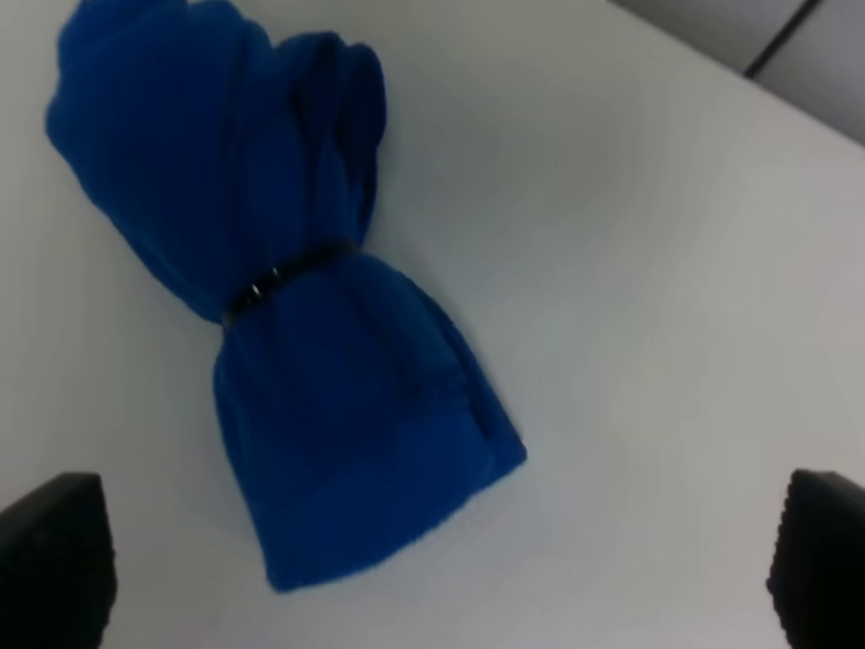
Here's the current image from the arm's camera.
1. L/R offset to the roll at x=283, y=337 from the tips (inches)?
1.5 in left
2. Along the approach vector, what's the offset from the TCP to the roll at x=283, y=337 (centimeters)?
8.5 cm
